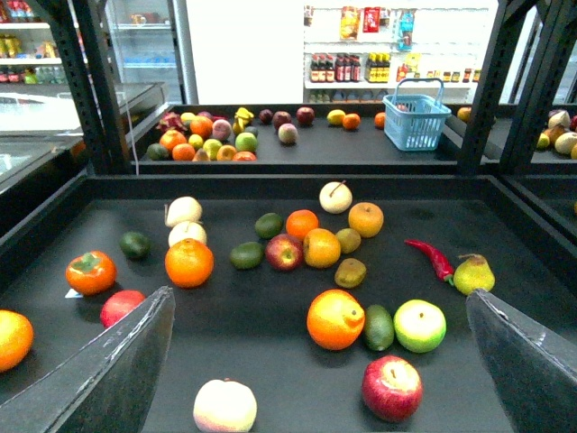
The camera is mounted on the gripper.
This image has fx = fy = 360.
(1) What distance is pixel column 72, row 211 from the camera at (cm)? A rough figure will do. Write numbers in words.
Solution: ninety-four centimetres
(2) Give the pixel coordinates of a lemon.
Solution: column 337, row 116
